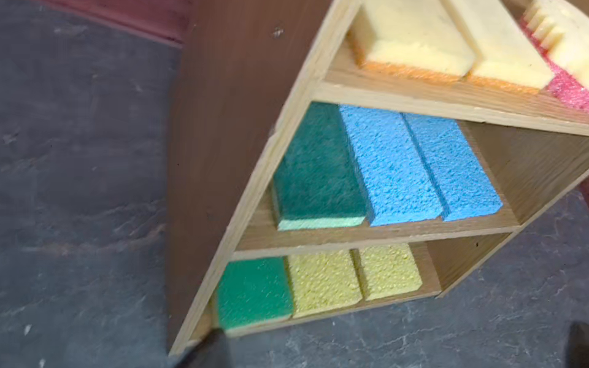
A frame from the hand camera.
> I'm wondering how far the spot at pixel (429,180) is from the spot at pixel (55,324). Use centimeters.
33.4 cm.
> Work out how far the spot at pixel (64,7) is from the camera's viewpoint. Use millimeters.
611 mm.
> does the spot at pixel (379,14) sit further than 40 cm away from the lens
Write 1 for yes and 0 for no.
0
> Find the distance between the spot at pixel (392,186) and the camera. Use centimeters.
36.5 cm.
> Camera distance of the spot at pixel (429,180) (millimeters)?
387 mm.
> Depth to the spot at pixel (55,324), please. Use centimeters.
42.3 cm.
